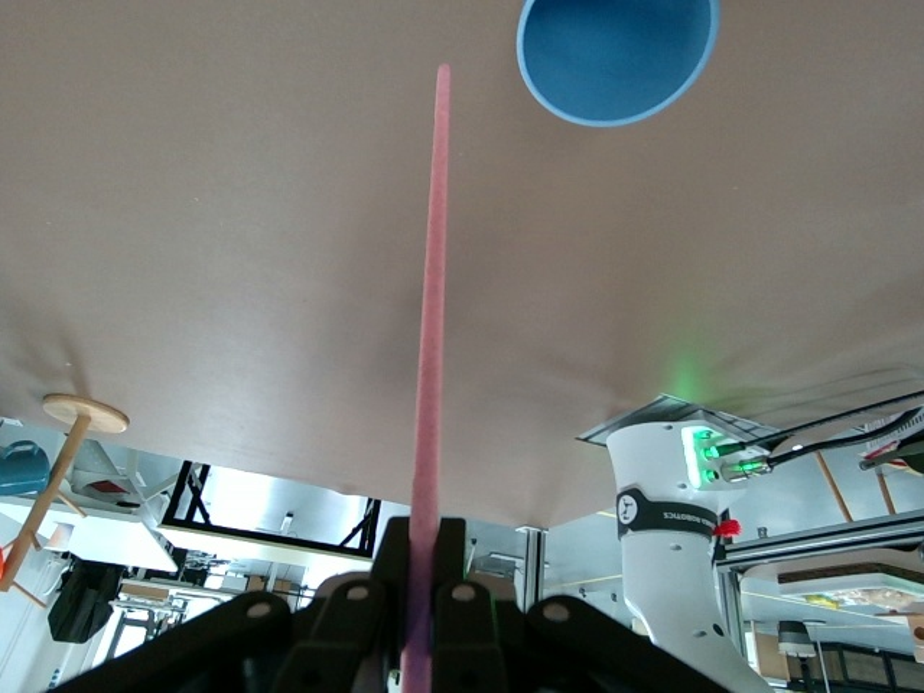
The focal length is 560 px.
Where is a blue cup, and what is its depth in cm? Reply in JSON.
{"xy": [604, 64], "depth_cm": 26.5}
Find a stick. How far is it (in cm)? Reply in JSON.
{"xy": [425, 494], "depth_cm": 14.8}
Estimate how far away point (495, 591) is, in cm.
14.4
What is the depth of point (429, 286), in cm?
18.3
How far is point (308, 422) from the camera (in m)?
0.898
